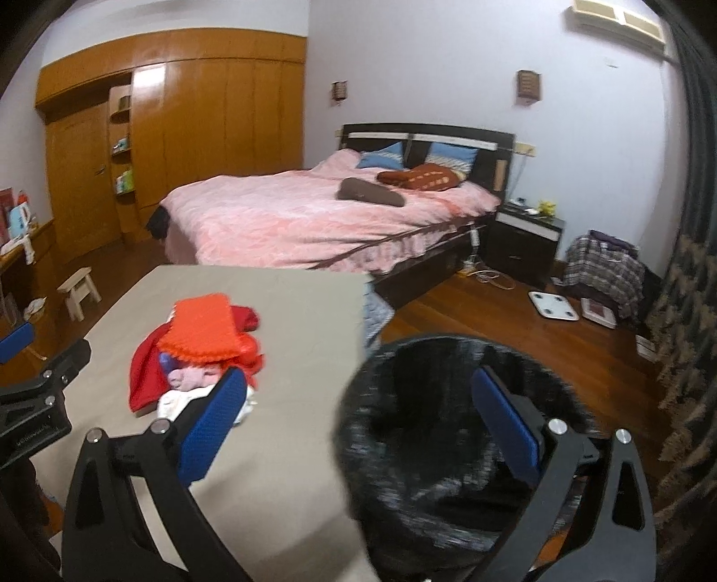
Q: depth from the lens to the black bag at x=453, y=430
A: Approximately 0.374 meters.
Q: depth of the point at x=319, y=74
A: Approximately 2.662 meters.
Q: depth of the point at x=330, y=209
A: Approximately 1.020 meters.
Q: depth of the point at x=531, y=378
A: Approximately 0.351 meters.
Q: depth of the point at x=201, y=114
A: Approximately 2.204 meters.
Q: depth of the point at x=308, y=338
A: Approximately 0.413 meters.
